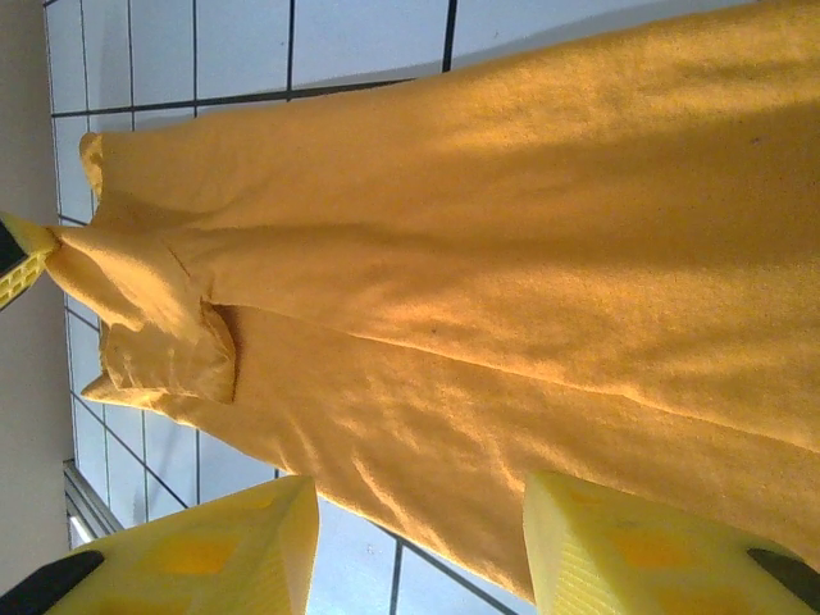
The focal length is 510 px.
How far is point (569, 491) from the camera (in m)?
0.08
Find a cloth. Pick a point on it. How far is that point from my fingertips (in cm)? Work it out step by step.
Where the fingertips would meet: at (420, 499), depth ≈ 9.3 cm
Cloth: at (428, 291), depth ≈ 19.9 cm
Ahead = object depth - fingertip depth = 19.9 - 9.3 = 10.6 cm
Right of the fingertips ≈ 0.5 cm
Down from the fingertips ≈ -4.3 cm
Total distance = sqrt(ahead^2 + right^2 + down^2) = sqrt(10.6^2 + 0.5^2 + (-4.3)^2) = 11.4 cm
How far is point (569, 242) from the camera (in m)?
0.16
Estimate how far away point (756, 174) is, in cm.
12.7
